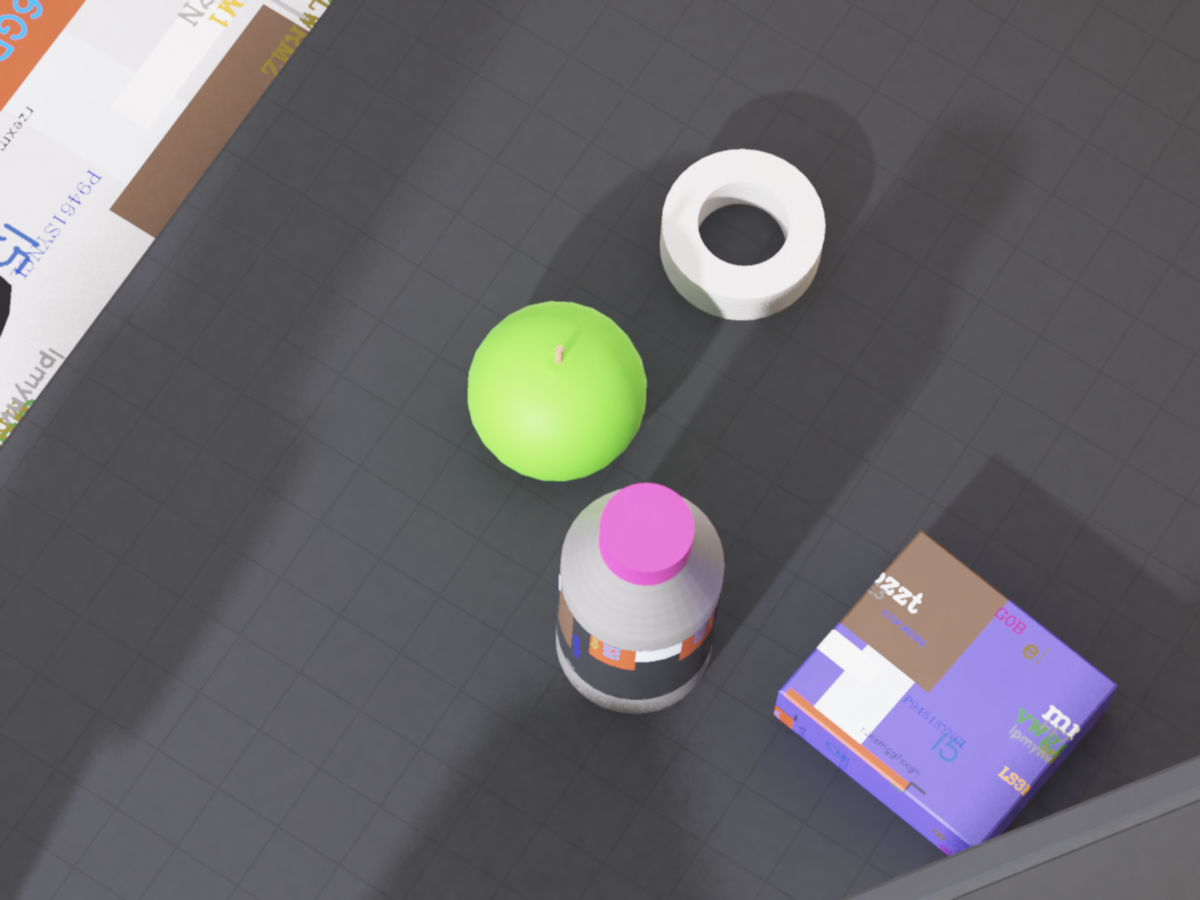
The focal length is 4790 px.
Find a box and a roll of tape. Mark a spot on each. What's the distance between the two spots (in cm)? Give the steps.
Box: at (944, 698), depth ≈ 158.6 cm
Roll of tape: at (763, 192), depth ≈ 166.3 cm
Difference across the image ≈ 18.1 cm
Depth difference = 166.3 - 158.6 = 7.7 cm
Straight-line distance = √(difference across the image² + depth difference²) = √(18.1² + 7.7²) = 19.7 cm
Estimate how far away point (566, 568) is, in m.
1.543
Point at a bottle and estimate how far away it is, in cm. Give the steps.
Position in the image: (638, 598)
Edges: (559, 588), (718, 608)
Span in pixels = √((718 - 559)² + (608 - 588)²) = 160 px
Actual span ≈ 5.1 cm
Distance from the camera = focal length × actual span / span in pixels = 4790 × 5.1 / 160 = 152.7 cm
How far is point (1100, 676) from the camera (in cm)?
159.0
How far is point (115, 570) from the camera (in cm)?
162.1
